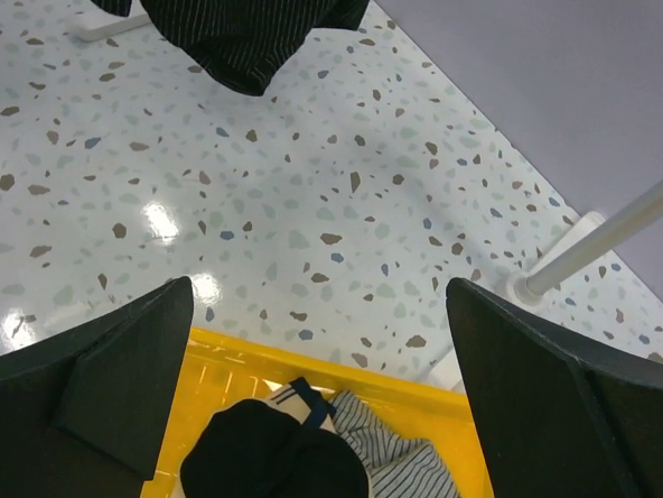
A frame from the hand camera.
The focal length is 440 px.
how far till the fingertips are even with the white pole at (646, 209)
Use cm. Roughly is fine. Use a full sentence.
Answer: The approach-axis offset between the TCP and the white pole at (646, 209) is 16 centimetres.
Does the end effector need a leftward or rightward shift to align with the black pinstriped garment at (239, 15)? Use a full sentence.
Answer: With the gripper as reference, the black pinstriped garment at (239, 15) sits to the left.
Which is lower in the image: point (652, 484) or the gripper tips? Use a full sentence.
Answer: Point (652, 484) is lower in the image.
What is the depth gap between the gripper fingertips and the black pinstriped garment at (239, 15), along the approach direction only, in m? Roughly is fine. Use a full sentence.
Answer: In the gripper's forward direction, the gap from the tips to the black pinstriped garment at (239, 15) measures 0.24 metres.
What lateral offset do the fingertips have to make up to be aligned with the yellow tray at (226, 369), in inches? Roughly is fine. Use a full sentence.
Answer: With respect to the gripper tips, the lateral displacement of the yellow tray at (226, 369) is 4 inches left.
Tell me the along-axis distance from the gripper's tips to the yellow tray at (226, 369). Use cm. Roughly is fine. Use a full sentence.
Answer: The remaining forward travel before the fingers are even with the yellow tray at (226, 369) is 10 centimetres.
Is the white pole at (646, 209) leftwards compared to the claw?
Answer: no
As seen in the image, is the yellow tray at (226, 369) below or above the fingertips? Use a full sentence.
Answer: In the image, the yellow tray at (226, 369) is below the fingertips.
